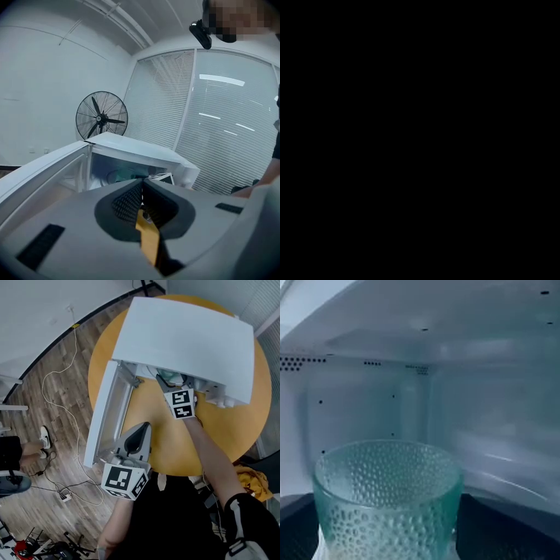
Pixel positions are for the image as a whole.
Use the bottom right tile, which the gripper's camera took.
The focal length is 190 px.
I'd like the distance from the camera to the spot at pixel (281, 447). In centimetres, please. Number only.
15.8

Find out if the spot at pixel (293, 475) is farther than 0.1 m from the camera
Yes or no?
Yes

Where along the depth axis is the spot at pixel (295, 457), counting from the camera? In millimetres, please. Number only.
173

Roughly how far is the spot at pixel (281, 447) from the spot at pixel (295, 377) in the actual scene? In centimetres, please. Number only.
7.3

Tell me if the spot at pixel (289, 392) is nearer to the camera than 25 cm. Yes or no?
Yes

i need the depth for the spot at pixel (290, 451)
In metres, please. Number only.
0.167

